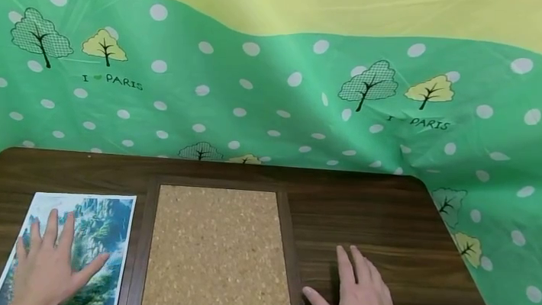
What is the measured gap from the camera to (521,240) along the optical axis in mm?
668

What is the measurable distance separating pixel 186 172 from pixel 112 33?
15.02 inches

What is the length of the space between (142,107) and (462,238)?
0.697m

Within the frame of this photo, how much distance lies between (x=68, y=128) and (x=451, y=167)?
81.2cm

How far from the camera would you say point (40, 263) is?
476 millimetres

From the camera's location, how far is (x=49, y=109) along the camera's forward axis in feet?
2.171

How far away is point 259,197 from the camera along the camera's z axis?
77.8 centimetres

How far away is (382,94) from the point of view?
704mm

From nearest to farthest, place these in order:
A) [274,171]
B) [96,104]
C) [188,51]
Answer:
[188,51] → [96,104] → [274,171]

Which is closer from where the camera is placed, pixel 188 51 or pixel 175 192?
pixel 188 51

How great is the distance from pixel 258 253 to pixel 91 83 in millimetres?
473

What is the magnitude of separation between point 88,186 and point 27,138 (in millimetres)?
204

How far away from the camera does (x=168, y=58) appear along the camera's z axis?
578mm

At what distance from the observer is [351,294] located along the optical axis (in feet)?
1.936

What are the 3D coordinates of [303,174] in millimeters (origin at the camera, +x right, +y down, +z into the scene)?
(73, 57, 870)

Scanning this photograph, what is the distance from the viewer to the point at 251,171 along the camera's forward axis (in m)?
0.844

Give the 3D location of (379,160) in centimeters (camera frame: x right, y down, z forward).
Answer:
(23.1, 1.7, 84.0)

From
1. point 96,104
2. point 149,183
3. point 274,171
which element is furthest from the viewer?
point 274,171

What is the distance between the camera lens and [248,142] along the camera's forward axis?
2.564 feet

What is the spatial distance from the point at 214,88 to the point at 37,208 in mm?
447

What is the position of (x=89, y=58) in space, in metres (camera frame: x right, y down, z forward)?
(-0.312, -0.181, 0.565)
